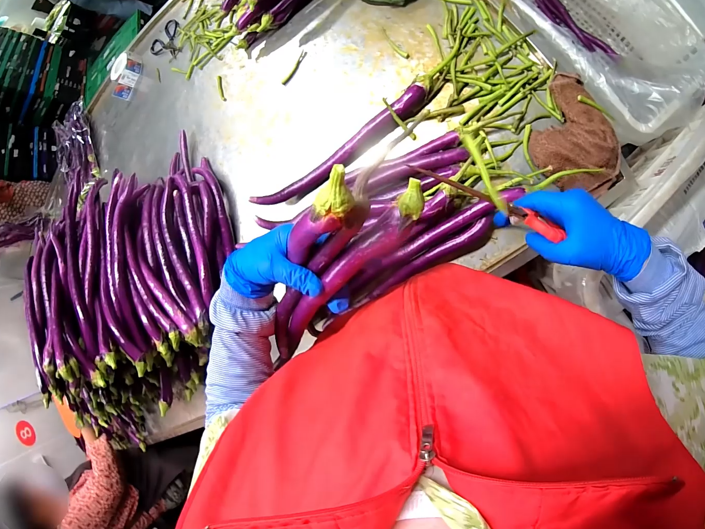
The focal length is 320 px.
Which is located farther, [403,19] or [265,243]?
[403,19]

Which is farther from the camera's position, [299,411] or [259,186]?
[259,186]

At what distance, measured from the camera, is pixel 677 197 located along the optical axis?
310 mm

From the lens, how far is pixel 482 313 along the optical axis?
0.26 meters

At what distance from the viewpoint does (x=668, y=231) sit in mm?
316

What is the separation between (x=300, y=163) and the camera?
522 millimetres

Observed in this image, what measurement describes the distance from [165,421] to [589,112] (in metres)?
1.22

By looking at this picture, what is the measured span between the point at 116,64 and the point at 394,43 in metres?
0.79

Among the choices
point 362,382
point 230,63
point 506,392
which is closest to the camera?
point 506,392

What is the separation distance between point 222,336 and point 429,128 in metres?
0.41

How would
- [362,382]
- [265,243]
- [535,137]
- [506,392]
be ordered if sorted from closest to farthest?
[506,392], [362,382], [265,243], [535,137]

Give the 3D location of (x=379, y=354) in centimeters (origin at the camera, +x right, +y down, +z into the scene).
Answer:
(2.0, 7.1, 24.6)

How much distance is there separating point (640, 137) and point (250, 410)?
2.388ft

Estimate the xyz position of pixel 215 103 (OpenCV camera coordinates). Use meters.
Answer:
(-0.295, -0.331, 0.559)

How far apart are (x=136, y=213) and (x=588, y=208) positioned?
73.4 cm

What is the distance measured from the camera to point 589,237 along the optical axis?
223 millimetres

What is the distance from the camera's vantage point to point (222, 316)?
0.34m

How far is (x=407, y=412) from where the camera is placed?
0.18 meters

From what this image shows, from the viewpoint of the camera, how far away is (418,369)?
22.1 centimetres

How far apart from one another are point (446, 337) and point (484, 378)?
0.160 feet

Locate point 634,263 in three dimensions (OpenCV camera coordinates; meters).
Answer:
(0.255, 0.002, 0.204)

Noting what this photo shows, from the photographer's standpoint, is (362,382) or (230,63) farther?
(230,63)

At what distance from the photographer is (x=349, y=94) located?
1.566ft
